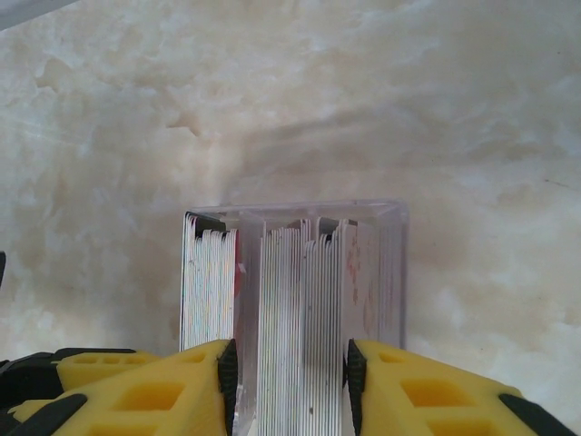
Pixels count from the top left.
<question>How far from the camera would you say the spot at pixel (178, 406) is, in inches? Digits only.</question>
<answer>2.4</answer>
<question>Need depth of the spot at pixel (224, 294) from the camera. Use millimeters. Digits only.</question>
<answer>134</answer>
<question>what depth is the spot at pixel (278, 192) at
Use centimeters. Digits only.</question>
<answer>19.7</answer>
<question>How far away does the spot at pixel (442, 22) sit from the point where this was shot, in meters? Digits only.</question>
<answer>0.165</answer>
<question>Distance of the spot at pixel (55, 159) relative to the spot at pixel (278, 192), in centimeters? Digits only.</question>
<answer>20.3</answer>
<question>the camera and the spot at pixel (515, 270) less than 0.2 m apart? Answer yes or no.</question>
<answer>yes</answer>
